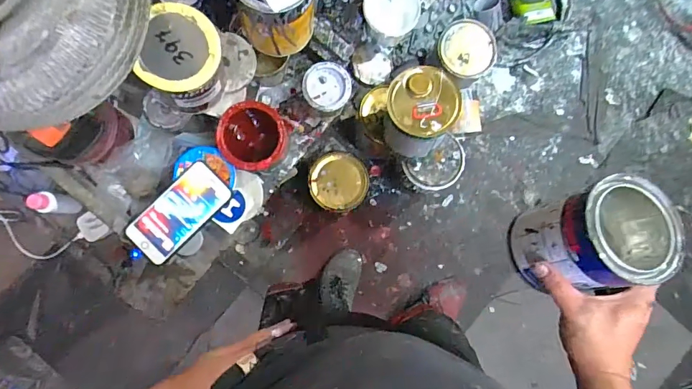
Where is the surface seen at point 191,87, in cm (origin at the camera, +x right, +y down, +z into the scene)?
(-19.2, -13.3, 52.0)

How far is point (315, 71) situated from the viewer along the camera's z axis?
0.646 m

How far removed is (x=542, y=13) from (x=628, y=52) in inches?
13.84

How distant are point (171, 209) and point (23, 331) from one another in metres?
1.083

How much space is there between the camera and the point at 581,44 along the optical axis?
1.390 meters

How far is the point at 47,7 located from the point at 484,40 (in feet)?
3.485

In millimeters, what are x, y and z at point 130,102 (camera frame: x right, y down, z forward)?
(-383, -164, 742)

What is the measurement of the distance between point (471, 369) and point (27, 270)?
138.2 cm

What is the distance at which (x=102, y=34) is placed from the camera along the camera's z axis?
0.344 metres

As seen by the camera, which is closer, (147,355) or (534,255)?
(534,255)

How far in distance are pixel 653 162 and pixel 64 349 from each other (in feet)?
6.550

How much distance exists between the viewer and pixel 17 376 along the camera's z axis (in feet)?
4.319

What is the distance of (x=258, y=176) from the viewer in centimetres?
74.3

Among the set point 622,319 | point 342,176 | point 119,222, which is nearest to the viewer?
point 622,319

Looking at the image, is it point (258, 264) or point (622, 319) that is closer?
point (622, 319)

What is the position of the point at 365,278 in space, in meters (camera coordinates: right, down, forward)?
(0.063, 0.266, 1.330)

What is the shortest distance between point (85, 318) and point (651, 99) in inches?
77.26

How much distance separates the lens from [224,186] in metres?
0.641

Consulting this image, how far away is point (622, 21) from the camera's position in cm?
141.4

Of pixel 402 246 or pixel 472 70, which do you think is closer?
pixel 472 70

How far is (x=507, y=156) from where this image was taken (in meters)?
1.360

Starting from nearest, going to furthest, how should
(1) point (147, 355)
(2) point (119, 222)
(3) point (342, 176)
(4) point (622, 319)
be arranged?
(4) point (622, 319)
(2) point (119, 222)
(3) point (342, 176)
(1) point (147, 355)

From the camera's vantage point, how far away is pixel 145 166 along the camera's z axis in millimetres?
706
